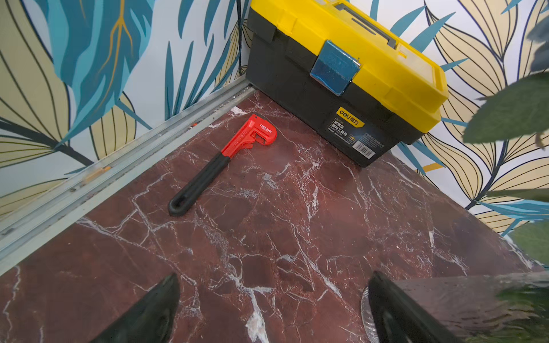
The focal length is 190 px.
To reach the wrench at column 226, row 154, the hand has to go left.
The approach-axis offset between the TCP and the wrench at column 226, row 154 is 8.6 inches.
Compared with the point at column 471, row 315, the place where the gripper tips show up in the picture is higher.
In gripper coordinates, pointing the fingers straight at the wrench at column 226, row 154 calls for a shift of 3.0 inches to the left and 1.1 inches down.
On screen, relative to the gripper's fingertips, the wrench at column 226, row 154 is higher.
